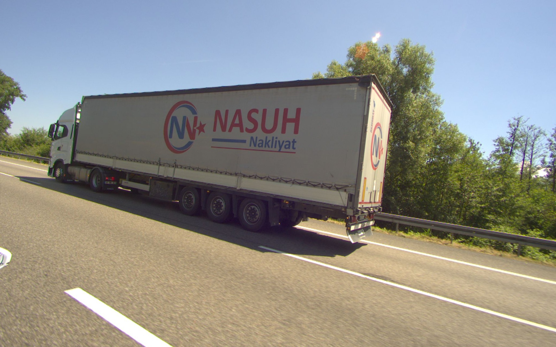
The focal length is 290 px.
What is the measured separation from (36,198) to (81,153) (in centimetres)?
490

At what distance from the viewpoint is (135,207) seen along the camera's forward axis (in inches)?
388

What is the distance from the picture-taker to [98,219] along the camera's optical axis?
23.0 feet

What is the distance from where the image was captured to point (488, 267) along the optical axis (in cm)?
738

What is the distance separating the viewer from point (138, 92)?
10.9 m

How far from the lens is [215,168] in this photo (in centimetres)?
881

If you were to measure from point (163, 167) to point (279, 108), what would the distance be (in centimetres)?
493

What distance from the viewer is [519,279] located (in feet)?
21.6

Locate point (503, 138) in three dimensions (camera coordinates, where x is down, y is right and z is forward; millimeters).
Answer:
(-7926, 42739, 54472)

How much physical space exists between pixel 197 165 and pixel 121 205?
3113 mm

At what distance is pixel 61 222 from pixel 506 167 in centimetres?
3159

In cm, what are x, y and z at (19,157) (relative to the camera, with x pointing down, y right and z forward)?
(-266, -3057, 3362)

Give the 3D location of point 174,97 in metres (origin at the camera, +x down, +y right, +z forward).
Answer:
(-2.83, -3.69, 10.04)

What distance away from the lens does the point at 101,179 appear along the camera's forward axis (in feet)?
40.1

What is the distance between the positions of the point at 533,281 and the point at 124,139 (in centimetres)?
1353

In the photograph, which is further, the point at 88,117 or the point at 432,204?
the point at 432,204

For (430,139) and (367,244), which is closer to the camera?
(367,244)

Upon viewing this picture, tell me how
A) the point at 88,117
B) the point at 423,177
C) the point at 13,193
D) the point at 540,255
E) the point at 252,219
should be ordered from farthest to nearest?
the point at 423,177
the point at 88,117
the point at 540,255
the point at 13,193
the point at 252,219

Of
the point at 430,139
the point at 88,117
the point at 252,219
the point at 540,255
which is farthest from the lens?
the point at 430,139

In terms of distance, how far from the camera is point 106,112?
12276 millimetres

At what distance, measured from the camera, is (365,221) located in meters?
6.77

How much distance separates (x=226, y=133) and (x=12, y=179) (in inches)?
468

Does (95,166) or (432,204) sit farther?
(432,204)
